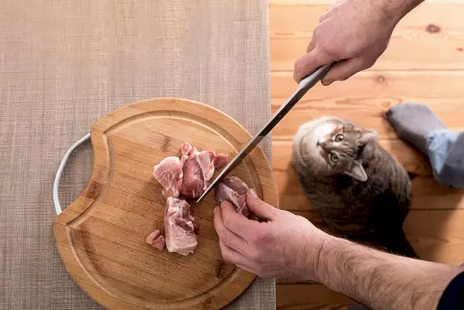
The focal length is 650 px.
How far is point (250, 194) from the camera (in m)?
0.947
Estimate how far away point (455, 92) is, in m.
1.273
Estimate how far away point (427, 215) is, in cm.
124.1
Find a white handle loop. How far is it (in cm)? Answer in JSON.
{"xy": [62, 170], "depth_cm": 97.2}
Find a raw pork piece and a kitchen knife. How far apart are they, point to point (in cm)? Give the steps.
Raw pork piece: pixel (179, 227), depth ≈ 92.2 cm
Kitchen knife: pixel (272, 122), depth ≈ 86.4 cm
Gap in the image plane ≈ 19.2 cm
Depth gap = 92.2 - 86.4 = 5.8 cm
Straight-line distance = √(gap in the image plane² + depth gap²) = √(19.2² + 5.8²) = 20.1 cm
